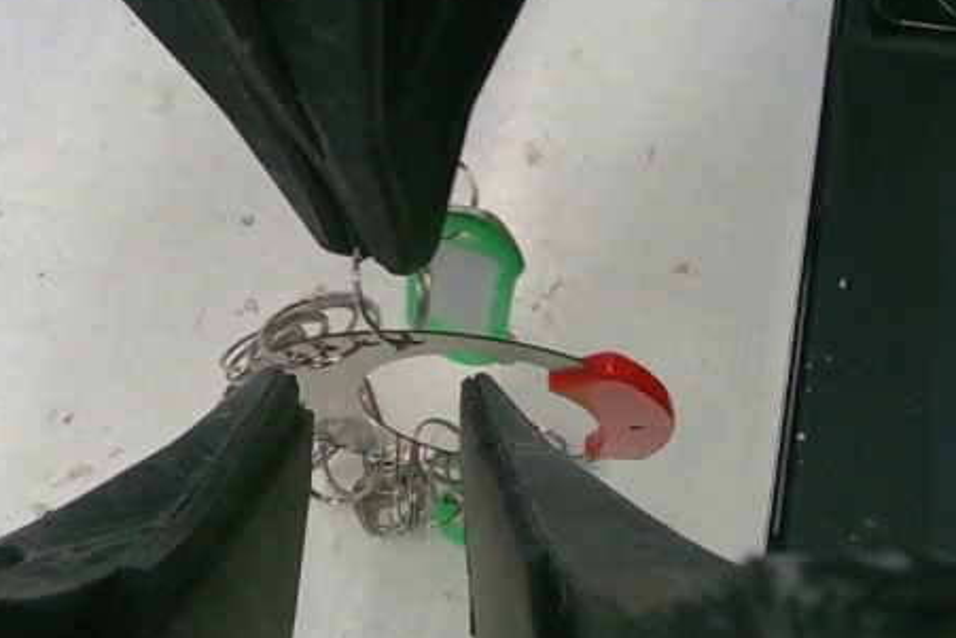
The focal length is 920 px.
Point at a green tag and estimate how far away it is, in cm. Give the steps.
Location: (461, 293)
Edge pixels: (456, 331), (475, 210)
Span in the image = sqrt((475 - 456)**2 + (331 - 210)**2) = 122 px
Actual span ~ 2.2 cm
Distance = focal length * actual span / span in the image = 920 * 2.2 / 122 = 16.6 cm
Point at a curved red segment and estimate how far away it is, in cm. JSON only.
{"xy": [609, 384], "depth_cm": 16.4}
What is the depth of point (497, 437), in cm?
10.9
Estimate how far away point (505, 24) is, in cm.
13.3
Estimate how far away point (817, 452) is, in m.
0.273
